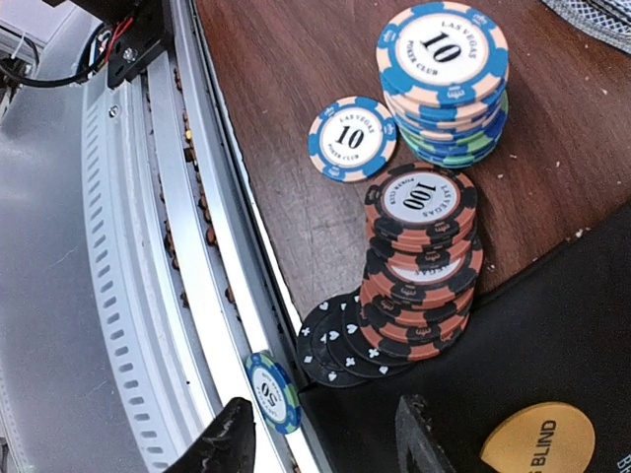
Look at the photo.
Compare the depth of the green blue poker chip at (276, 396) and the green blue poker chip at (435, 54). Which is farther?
The green blue poker chip at (276, 396) lies farther out.
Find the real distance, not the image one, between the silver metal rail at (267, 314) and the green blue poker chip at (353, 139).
Best guess: 86 mm.
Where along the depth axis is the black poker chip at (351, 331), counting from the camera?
Depth: 115 mm.
